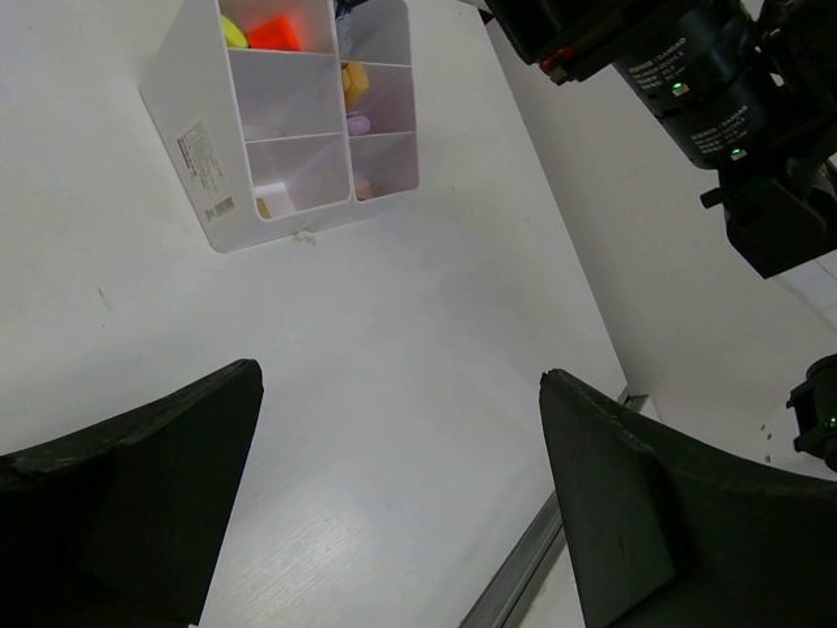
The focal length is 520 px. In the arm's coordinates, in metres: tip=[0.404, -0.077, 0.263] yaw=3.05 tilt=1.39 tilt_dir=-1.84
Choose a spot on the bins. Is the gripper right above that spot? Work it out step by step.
Bins: pixel (196, 144)
Going straight down, the gripper lands at: (123, 466)
Offset right in the picture ~ -0.016 m (as if seen from straight overhead; perspective puts the point's pixel right of the landing spot)
Offset up in the picture ~ 0.212 m
Picture right, in the arm's axes = (cos(yaw), sin(yaw)) = (cos(3.05), sin(3.05)) = (-0.996, 0.091)
Picture up, in the arm's axes = (-sin(yaw), cos(yaw)) = (-0.091, -0.996)
Move = offset right * picture right + offset up * picture up = -0.016 * (-0.996, 0.091) + 0.212 * (-0.091, -0.996) = (-0.003, -0.213) m
New position = tip + move = (0.404, -0.077) + (-0.003, -0.213) = (0.401, -0.290) m
Length of the move = sqrt((-0.003)**2 + (-0.213)**2) = 0.213 m
Lined up (within 0.02 m)? 0.213 >= 0.02, so no
